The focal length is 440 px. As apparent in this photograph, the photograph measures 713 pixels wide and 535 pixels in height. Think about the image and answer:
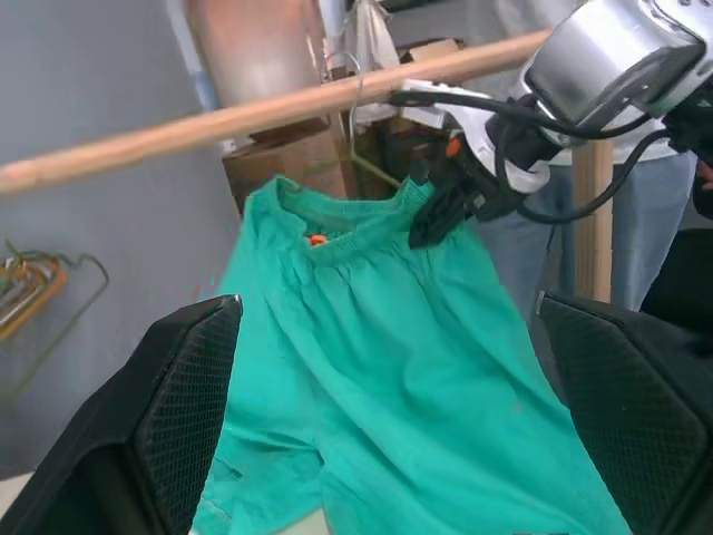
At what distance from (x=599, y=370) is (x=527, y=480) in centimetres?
30.1

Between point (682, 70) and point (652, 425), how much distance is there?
10.94 inches

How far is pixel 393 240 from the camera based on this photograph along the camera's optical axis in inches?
15.62

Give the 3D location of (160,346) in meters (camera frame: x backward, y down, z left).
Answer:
(-0.073, 0.013, 0.033)

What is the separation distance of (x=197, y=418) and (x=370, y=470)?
30.8cm

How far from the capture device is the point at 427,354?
0.388m

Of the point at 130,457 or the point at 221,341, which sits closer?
the point at 130,457

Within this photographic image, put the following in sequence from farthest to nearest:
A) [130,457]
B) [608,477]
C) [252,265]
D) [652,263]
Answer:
1. [652,263]
2. [252,265]
3. [608,477]
4. [130,457]

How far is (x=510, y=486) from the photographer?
0.328 metres

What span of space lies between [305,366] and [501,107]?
10.44 inches

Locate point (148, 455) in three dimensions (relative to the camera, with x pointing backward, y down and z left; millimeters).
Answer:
(-60, 26, 29)

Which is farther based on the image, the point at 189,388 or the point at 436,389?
the point at 436,389

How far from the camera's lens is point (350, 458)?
360mm

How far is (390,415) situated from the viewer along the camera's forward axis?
370mm

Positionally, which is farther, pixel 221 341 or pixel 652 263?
pixel 652 263

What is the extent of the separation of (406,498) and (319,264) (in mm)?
209

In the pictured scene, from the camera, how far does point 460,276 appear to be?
0.375 m

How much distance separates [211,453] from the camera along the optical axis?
0.272 feet

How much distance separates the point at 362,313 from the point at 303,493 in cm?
15.8

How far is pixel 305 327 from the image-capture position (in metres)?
0.406

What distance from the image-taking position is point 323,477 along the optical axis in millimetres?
357

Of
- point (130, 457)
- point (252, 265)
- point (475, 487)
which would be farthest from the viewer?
point (252, 265)

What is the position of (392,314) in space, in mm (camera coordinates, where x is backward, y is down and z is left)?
(-394, 40, -31)
